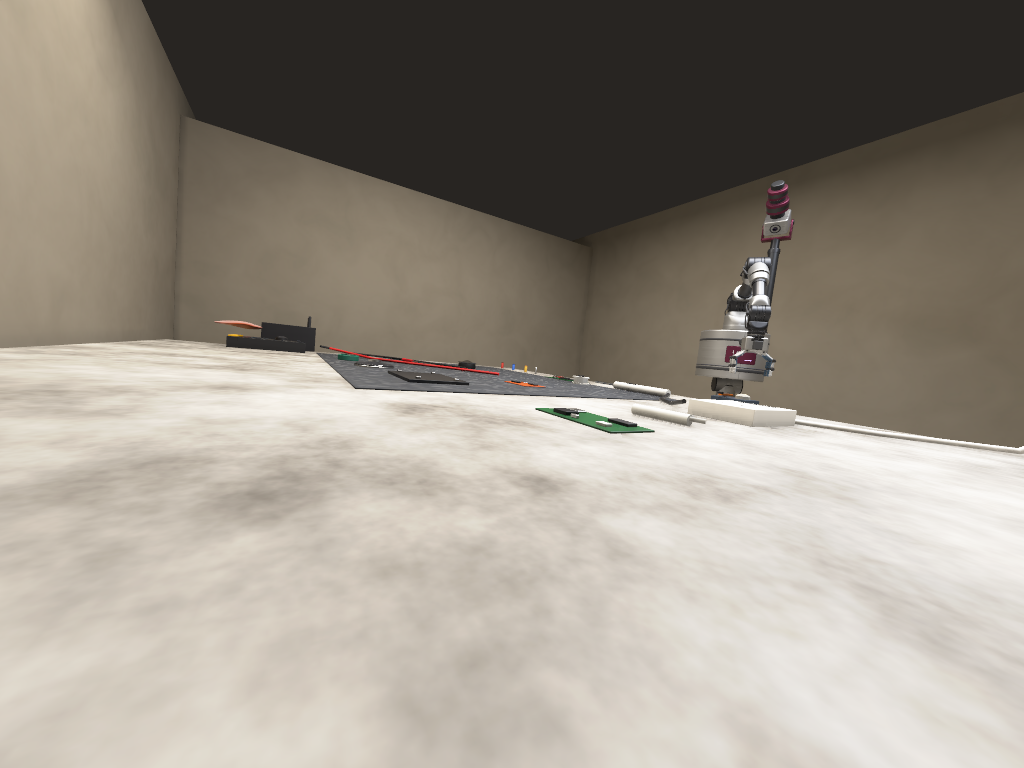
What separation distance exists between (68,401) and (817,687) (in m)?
0.849

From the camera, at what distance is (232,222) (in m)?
2.981

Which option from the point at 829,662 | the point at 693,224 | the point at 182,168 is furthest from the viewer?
the point at 693,224

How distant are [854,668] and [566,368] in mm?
4794

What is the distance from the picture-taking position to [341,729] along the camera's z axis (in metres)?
0.123

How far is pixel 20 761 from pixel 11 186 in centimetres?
198.6

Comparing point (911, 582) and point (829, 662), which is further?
point (911, 582)

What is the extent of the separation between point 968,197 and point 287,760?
12.002ft

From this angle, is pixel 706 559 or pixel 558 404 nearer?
pixel 706 559

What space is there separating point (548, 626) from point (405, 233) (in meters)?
3.999

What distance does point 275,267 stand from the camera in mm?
3162

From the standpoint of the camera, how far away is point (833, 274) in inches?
106.27

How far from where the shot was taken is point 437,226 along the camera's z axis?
150.54 inches

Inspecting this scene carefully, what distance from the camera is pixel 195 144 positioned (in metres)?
2.814

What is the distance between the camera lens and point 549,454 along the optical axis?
50.6 cm

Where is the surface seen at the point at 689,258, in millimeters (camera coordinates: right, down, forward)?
(1787, -1264, 3697)

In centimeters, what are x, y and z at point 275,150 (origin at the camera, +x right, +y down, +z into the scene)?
(-197.5, -195.0, 306.6)

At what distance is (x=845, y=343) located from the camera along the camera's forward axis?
262.1cm

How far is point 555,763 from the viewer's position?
11.9 cm

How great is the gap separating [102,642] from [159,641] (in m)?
0.020

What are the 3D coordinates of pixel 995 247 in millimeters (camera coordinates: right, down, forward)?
(2736, -772, 2078)

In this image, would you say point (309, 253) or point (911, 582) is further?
point (309, 253)

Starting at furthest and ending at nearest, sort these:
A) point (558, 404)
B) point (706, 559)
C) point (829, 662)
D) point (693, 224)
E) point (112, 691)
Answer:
1. point (693, 224)
2. point (558, 404)
3. point (706, 559)
4. point (829, 662)
5. point (112, 691)
